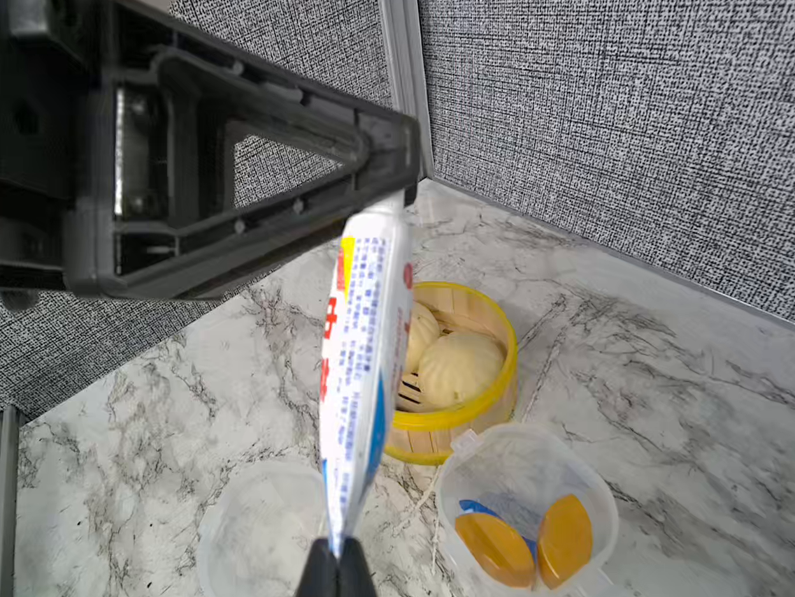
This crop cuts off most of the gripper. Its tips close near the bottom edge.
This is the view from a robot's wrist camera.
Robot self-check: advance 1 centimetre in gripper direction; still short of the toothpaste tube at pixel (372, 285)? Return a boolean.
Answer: True
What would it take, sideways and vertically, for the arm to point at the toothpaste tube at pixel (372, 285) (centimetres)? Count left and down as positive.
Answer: (-0.7, -5.1)
